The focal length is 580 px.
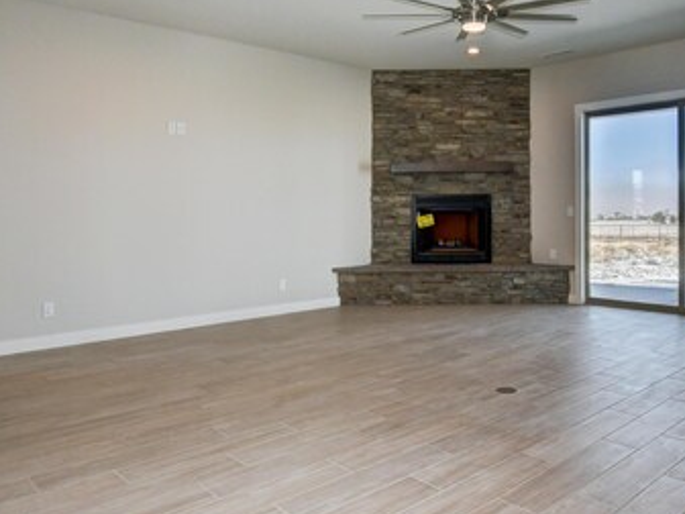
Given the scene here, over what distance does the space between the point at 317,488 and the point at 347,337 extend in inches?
115

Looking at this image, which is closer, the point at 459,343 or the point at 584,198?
the point at 459,343

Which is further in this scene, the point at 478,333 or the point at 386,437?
the point at 478,333

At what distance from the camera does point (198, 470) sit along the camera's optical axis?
292cm

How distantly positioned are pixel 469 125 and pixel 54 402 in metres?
5.60

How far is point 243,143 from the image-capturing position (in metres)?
6.55

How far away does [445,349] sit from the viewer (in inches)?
197

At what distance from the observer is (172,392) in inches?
162

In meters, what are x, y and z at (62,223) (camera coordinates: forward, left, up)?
(5.49, 2.50, 0.34)

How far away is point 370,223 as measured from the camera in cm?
774

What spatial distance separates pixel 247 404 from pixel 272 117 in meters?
3.89

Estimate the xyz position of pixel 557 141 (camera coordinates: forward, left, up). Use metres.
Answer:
(7.14, -2.76, 1.48)

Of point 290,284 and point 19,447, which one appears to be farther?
point 290,284

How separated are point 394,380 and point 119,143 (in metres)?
3.53

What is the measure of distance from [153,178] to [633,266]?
547cm

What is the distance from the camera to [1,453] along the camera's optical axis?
10.5 ft

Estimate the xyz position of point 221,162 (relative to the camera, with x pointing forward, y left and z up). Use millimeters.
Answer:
(6399, 1294, 1058)

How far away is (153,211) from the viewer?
6.00 metres

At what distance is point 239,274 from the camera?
663 cm

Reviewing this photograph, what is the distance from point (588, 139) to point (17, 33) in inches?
243

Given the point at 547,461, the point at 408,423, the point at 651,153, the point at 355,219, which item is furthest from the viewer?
the point at 355,219

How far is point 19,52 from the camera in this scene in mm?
5143

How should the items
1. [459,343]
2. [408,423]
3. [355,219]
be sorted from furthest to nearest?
[355,219] > [459,343] > [408,423]
